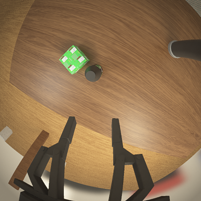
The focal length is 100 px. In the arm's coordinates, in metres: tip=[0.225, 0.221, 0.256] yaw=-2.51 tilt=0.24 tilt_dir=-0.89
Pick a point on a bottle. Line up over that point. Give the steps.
Bottle: at (92, 74)
Where the gripper would land: (104, 74)
Error right in the picture ≈ -0.033 m
Error up in the picture ≈ 0.021 m
Picture right, in the arm's axes = (cos(yaw), sin(yaw)) = (cos(-2.51), sin(-2.51)) = (-0.807, -0.590)
Picture up, in the arm's axes = (-sin(yaw), cos(yaw)) = (0.590, -0.807)
Move = error right × picture right + error up × picture up = -0.033 × (-0.807, -0.590) + 0.021 × (0.590, -0.807) = (0.039, 0.003) m
New position = tip + move = (0.225, 0.221) + (0.039, 0.003) = (0.264, 0.224) m
Length of the move = √(0.039² + 0.003²) = 0.039 m
Lined up before moving (within 0.02 m)? 0.039 ≥ 0.02, so no
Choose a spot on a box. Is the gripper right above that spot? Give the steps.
Box: at (74, 59)
Where the gripper would land: (104, 74)
Error right in the picture ≈ -0.120 m
Error up in the picture ≈ 0.070 m
Picture right, in the arm's axes = (cos(yaw), sin(yaw)) = (cos(-2.51), sin(-2.51)) = (-0.807, -0.590)
Picture up, in the arm's axes = (-sin(yaw), cos(yaw)) = (0.590, -0.807)
Move = error right × picture right + error up × picture up = -0.120 × (-0.807, -0.590) + 0.070 × (0.590, -0.807) = (0.138, 0.014) m
New position = tip + move = (0.225, 0.221) + (0.138, 0.014) = (0.363, 0.235) m
Length of the move = √(0.138² + 0.014²) = 0.139 m
Lined up (within 0.02 m)? 0.139 ≥ 0.02, so no
